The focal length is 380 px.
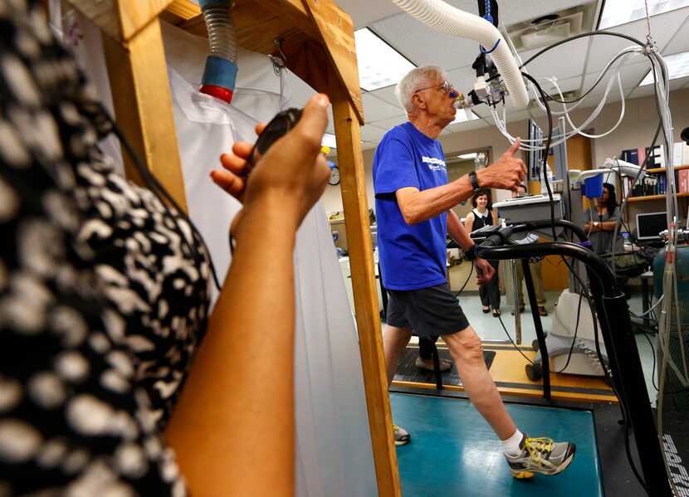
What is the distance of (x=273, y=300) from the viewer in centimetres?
37

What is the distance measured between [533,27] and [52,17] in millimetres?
3620

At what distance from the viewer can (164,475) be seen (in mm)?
214

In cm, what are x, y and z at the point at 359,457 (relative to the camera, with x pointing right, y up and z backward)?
(4, -64, -116)

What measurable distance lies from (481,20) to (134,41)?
143 centimetres

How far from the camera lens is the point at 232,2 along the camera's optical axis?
0.95 m

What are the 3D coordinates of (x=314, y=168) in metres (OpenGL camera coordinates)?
(-0.04, 0.10, -0.49)

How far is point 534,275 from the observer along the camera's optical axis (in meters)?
4.33

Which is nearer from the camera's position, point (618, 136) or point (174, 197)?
point (174, 197)

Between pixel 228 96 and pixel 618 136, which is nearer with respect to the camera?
pixel 228 96

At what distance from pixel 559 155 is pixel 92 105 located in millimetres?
2783

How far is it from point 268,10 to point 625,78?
545cm

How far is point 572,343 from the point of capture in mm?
2205

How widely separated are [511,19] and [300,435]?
3401 millimetres

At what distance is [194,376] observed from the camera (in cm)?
38

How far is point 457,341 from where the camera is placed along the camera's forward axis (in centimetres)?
160

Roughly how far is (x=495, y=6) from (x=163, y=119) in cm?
191

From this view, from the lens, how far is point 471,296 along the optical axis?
216 inches

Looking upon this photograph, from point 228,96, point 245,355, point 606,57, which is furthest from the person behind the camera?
point 606,57

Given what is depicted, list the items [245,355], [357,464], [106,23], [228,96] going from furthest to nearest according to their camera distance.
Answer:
[357,464] → [228,96] → [106,23] → [245,355]

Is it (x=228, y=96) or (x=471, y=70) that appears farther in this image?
(x=471, y=70)

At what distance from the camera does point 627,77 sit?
15.3 ft

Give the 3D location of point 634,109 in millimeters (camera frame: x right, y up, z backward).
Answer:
(4338, 2085, -5684)
